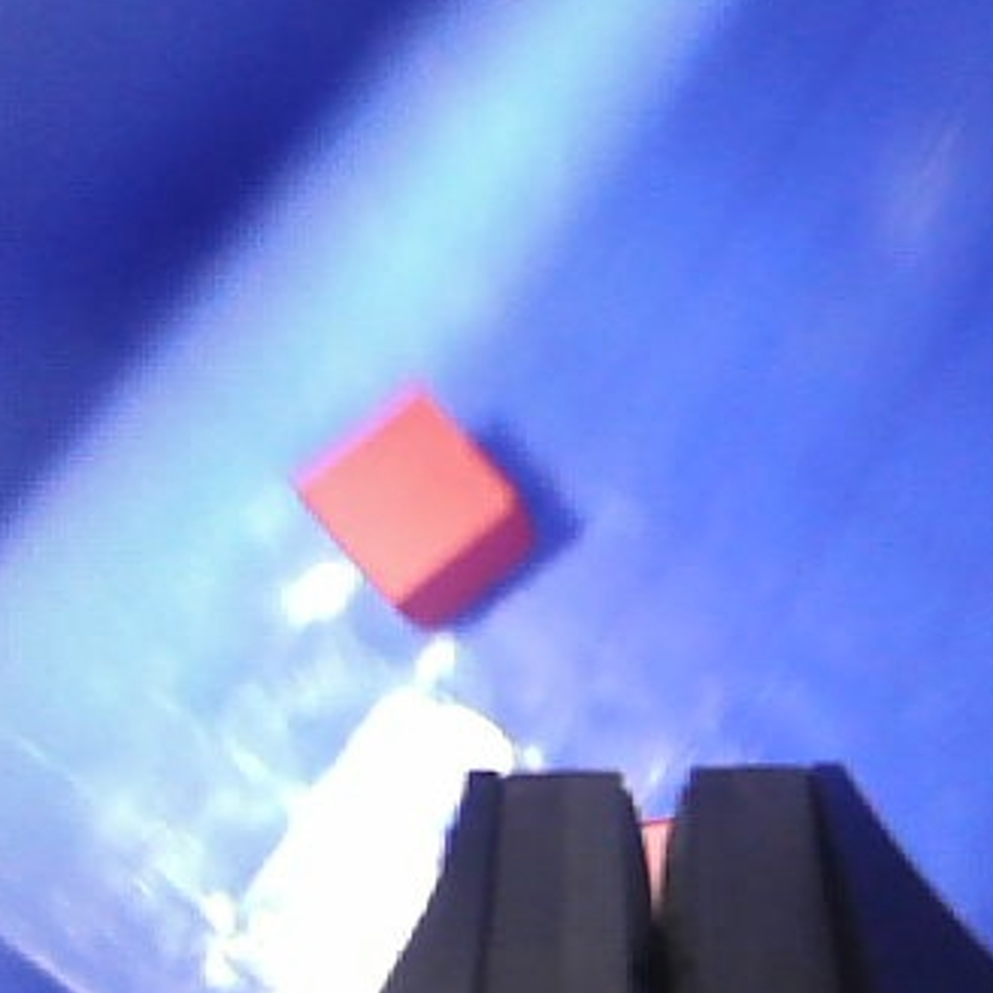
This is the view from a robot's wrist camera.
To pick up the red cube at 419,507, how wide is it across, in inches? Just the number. 1.8
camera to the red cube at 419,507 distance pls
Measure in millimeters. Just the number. 329
